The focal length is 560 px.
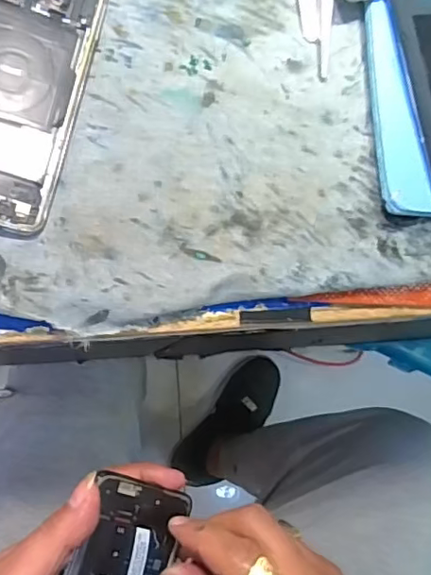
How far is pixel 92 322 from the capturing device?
281 mm

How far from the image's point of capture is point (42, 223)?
27.6cm

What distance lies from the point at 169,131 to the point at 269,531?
216 millimetres

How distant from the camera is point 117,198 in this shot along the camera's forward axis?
0.29m

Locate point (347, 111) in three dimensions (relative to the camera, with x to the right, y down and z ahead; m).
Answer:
(0.071, -0.096, 0.328)

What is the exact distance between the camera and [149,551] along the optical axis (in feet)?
0.96

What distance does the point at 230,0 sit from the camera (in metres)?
0.33

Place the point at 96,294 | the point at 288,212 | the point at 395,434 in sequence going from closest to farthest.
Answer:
the point at 96,294, the point at 288,212, the point at 395,434

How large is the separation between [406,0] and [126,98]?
16.5 centimetres

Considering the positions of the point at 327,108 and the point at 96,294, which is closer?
the point at 96,294

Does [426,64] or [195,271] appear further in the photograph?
[426,64]

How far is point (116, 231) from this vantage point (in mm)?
289

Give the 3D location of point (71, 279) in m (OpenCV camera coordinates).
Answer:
(-0.074, -0.004, 0.277)

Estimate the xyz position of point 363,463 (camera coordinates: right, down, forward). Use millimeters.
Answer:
(143, 174, 564)

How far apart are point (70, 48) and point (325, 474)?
464 millimetres

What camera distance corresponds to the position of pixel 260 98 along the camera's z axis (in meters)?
0.32

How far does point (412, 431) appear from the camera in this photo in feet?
1.91

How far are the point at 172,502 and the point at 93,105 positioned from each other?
223mm

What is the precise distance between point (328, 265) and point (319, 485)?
33.5cm

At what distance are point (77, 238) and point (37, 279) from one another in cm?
3.0

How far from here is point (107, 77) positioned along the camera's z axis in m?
0.30

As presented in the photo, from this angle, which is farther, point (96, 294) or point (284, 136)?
point (284, 136)

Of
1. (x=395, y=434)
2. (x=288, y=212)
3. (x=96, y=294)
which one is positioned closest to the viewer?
(x=96, y=294)
